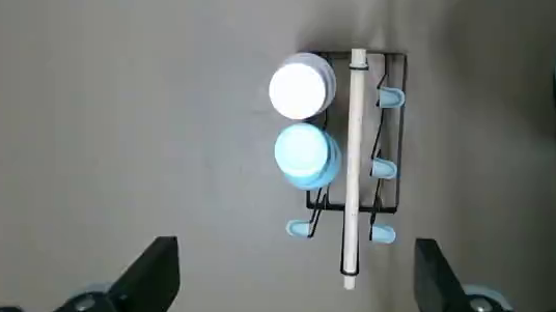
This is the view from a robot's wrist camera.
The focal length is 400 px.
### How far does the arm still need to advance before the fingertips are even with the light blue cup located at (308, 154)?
26.2cm

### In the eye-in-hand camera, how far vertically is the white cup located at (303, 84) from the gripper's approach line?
up: 4.8cm

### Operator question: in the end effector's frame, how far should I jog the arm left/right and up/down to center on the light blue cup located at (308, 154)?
left: 0.8cm; down: 2.6cm

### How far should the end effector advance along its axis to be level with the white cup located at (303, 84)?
25.4cm

